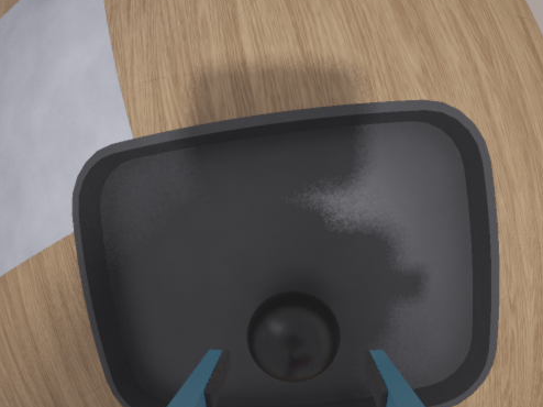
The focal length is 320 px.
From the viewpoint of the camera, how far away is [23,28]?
25.5 cm

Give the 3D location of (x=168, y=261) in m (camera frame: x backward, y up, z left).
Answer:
(-0.222, -0.041, 0.075)

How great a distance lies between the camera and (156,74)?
230 mm

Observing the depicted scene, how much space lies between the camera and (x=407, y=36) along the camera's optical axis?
206 mm

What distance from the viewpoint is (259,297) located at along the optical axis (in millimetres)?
213

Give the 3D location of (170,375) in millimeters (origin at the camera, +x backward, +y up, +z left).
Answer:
(-221, -136, 83)

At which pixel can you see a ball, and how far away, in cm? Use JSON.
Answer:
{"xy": [294, 336], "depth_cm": 15.6}

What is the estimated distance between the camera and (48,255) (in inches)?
9.52

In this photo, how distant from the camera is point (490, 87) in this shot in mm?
197

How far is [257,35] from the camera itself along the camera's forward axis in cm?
22.0

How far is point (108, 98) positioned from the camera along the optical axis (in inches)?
9.22

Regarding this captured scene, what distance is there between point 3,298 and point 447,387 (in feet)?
1.411

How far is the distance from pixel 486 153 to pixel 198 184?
194 millimetres

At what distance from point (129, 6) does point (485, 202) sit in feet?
1.083

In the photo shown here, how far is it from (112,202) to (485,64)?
0.314 meters

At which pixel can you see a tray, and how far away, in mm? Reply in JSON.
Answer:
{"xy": [289, 223], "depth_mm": 211}
